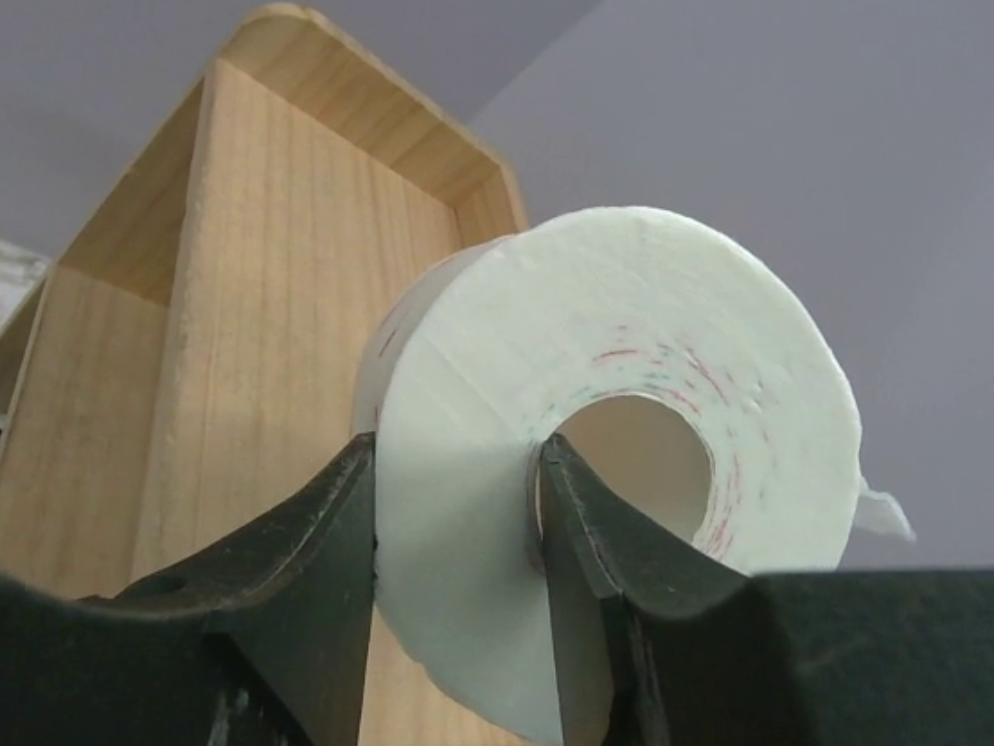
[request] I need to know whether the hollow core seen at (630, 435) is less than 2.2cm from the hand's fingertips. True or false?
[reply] false
